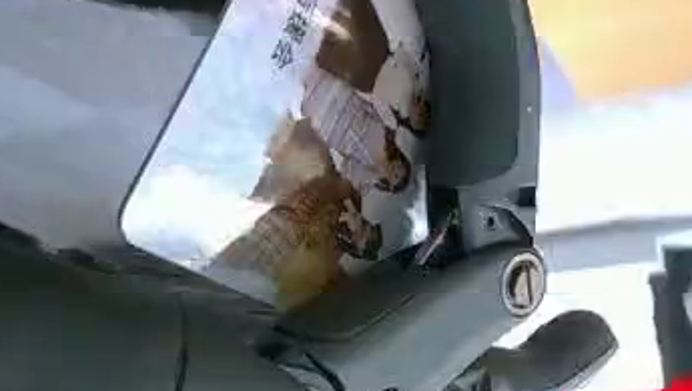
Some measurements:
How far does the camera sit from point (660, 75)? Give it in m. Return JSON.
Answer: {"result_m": 0.5}
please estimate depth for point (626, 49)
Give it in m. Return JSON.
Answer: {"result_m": 0.5}
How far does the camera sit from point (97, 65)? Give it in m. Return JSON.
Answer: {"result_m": 2.1}
